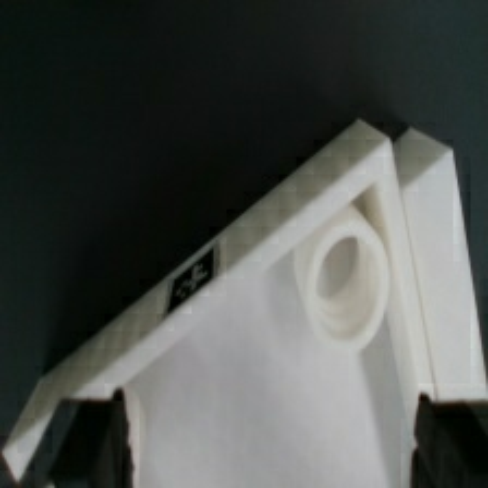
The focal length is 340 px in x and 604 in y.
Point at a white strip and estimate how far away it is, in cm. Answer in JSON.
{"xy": [436, 218], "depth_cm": 13.7}
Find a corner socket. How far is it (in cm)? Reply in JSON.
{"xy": [345, 284], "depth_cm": 16.1}
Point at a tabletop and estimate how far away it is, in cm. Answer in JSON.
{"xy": [153, 138], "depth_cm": 14.9}
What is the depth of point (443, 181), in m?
0.135
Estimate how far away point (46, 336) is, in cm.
16.1
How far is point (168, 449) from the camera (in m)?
0.176
